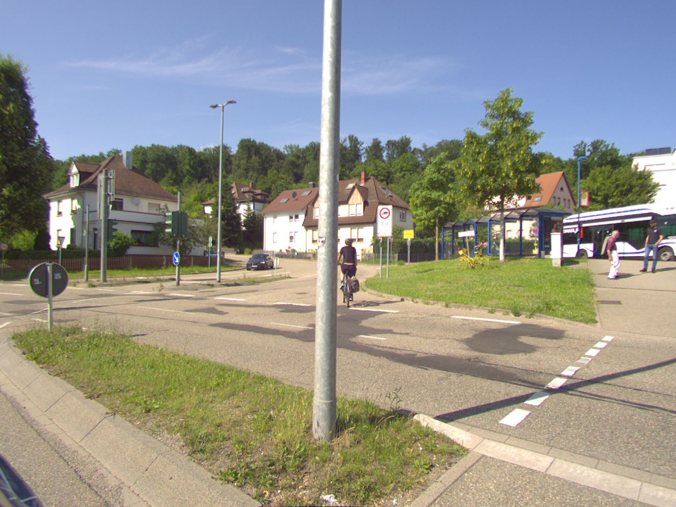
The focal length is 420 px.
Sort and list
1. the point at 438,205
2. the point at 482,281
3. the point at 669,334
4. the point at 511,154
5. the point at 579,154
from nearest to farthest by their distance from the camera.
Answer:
the point at 669,334
the point at 482,281
the point at 511,154
the point at 579,154
the point at 438,205

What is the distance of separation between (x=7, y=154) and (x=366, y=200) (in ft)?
120

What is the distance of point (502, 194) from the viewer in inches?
834

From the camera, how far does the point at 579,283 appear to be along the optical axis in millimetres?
12735

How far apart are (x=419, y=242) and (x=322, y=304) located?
4011cm

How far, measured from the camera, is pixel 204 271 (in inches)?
1380

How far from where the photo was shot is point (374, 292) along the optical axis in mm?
15633

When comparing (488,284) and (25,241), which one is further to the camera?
(25,241)

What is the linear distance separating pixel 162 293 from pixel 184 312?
633cm

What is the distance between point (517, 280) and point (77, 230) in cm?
4144

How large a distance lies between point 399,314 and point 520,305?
9.19 feet

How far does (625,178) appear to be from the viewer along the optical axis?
38.6 m

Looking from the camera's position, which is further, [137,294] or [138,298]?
[137,294]

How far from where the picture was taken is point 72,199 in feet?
138

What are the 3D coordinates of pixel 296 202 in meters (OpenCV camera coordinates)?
(-6.24, -7.34, 62.38)

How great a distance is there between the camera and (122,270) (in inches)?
1331

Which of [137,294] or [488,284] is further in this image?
[137,294]

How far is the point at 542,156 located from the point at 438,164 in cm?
913

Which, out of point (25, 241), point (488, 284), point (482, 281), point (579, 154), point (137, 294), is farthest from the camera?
point (25, 241)

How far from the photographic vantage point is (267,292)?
655 inches

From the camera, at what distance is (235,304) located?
12.8m

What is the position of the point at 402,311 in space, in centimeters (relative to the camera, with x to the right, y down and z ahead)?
(158, 136, 1031)

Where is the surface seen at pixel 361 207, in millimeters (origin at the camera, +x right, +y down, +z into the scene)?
(3027, -5740, 53952)
